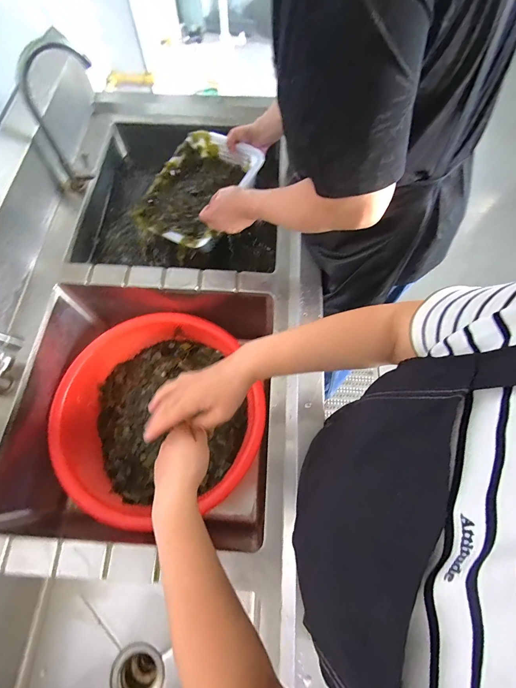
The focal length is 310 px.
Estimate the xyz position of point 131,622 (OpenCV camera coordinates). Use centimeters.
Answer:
(-29.0, 63.6, 69.9)

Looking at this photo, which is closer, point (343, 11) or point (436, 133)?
point (343, 11)

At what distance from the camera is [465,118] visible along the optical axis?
41.8cm

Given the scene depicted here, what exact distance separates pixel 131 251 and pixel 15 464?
21.78 inches

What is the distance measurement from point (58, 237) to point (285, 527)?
0.81m

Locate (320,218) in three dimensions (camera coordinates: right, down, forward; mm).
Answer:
(89, -178, 443)

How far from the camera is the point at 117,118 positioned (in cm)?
88.5

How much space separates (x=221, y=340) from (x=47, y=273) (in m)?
0.45

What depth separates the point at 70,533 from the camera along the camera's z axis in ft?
2.11

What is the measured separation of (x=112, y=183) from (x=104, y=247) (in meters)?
0.21

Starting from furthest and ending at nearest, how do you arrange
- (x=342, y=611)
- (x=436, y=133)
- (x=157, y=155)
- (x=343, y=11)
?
(x=157, y=155) → (x=436, y=133) → (x=343, y=11) → (x=342, y=611)

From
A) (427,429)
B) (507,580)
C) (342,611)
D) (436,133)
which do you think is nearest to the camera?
(507,580)

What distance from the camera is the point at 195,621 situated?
253mm

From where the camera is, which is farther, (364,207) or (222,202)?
(222,202)

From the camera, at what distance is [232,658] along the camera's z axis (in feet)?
0.80

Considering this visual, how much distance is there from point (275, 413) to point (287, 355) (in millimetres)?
247

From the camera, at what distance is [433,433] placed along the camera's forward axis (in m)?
0.23

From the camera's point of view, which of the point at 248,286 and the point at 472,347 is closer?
the point at 472,347

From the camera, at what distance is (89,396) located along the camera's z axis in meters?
0.78

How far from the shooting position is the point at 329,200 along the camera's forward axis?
40.9 centimetres

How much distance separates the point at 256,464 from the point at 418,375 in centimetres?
67.7

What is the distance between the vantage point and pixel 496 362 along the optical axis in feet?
0.70

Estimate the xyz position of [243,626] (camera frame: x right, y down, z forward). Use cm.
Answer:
(-1.3, 25.2, 27.4)
